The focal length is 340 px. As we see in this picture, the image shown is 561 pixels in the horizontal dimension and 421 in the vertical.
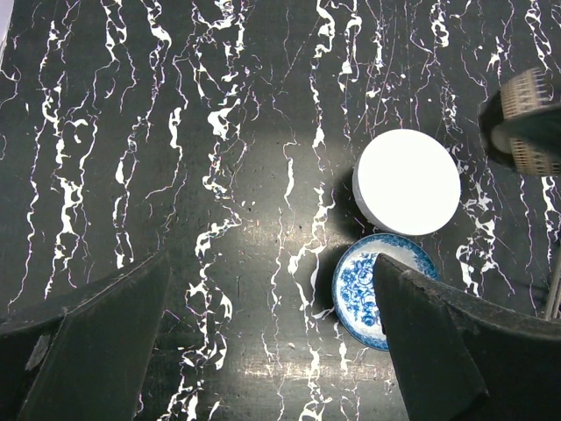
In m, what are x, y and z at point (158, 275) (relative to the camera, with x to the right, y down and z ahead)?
(-0.045, 0.024, 0.133)

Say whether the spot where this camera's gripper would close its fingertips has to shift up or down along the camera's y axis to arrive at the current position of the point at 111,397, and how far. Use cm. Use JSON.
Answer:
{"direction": "down", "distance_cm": 3.3}

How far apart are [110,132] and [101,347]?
367 millimetres

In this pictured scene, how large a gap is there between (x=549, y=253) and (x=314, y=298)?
320 millimetres

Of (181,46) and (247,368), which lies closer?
(247,368)

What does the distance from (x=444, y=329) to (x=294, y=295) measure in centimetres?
31.1

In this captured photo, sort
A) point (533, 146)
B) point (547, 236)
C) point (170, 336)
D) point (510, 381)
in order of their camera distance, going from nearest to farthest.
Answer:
point (510, 381), point (533, 146), point (170, 336), point (547, 236)

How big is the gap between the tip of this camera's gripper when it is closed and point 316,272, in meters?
0.26

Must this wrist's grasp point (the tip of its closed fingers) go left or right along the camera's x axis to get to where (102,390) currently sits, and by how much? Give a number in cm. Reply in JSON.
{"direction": "left", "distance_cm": 4.3}

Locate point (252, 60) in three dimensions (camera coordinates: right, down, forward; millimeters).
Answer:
(-27, -195, 440)

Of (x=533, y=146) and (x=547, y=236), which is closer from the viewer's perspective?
(x=533, y=146)

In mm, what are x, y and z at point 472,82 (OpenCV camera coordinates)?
(280, -184, 478)

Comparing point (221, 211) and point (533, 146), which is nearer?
point (533, 146)

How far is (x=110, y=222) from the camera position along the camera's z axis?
381 mm

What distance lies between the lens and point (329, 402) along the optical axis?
37.5 cm

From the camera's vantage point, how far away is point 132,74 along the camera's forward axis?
0.42m

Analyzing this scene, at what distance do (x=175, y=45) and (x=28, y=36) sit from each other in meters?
0.17

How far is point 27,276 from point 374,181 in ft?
1.25

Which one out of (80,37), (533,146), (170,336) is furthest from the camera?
(80,37)

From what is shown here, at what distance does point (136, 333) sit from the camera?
111 mm

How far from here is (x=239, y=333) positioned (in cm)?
37.6

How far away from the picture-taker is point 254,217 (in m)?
0.40

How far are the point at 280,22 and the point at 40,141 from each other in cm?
33.3

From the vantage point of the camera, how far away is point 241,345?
1.228 feet

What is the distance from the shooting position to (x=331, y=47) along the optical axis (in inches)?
18.07

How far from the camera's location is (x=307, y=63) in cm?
44.9

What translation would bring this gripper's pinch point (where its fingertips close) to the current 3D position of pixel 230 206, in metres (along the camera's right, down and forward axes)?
(-0.048, -0.026, 0.252)
